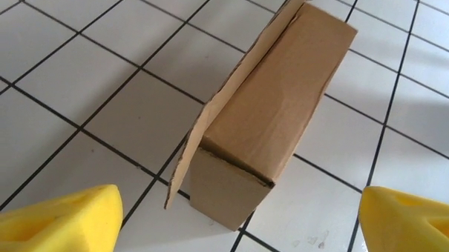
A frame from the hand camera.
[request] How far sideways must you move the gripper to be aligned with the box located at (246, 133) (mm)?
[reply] right: 4
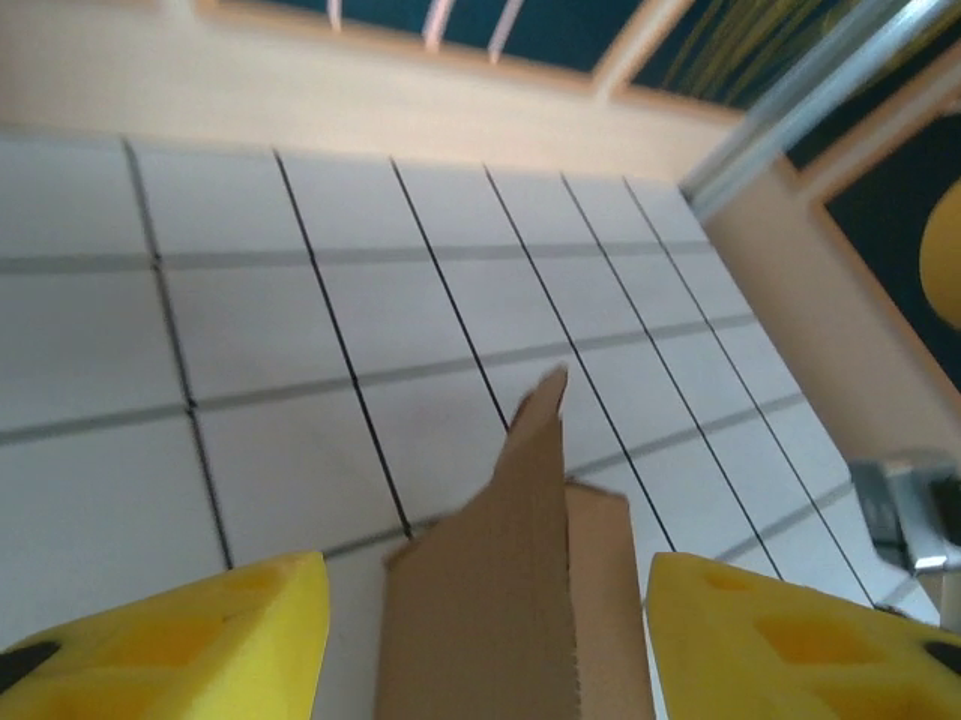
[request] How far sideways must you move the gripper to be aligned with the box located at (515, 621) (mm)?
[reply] right: 10
